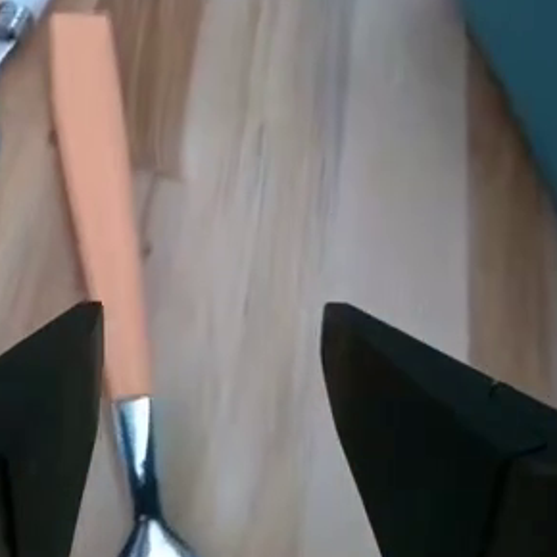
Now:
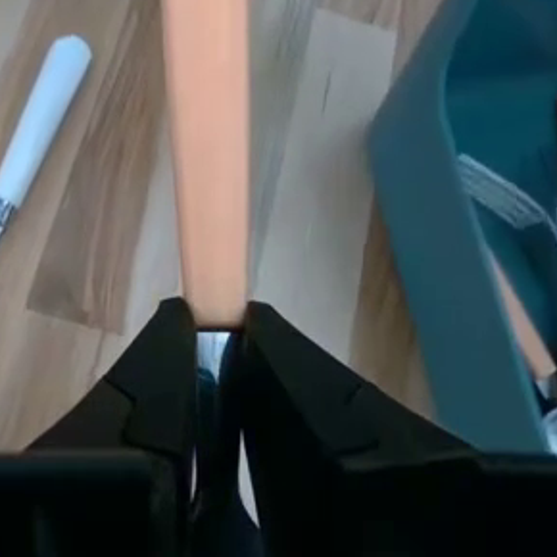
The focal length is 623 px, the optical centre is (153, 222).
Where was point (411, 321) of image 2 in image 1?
[536, 184]
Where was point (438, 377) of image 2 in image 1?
out of view
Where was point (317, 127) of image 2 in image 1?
out of view
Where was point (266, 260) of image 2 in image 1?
[351, 106]
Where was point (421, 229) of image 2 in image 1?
out of view
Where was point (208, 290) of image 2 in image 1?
moved
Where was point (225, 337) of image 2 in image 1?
moved
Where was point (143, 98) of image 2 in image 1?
out of view
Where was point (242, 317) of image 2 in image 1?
on the gripper
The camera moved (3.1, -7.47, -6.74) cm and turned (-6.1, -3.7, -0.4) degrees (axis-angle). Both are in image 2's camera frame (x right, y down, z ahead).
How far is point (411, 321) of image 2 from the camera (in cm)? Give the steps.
Same point in image 1: (536, 184)
Lens distortion: small
Corrected for the turn = (536, 184) rotated by (6.1, 3.7, 0.4) degrees = (600, 117)
Parallax in y = 117 - 321 = -204 px
Pixels from centre = 117 - 222 = -105 px
Depth = (focal length · move down - pixels from centre · move ahead) / parallax = (623 · (-7.47) - (-105) · (-6.74)) / (-204) = (-4653.81 - 707.7) / (-204) = -5361.51 / (-204) = 26.3 cm
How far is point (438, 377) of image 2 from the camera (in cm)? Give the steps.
Same point in image 1: out of view, so can't triangulate
Estimated depth ≈ 23.9 cm
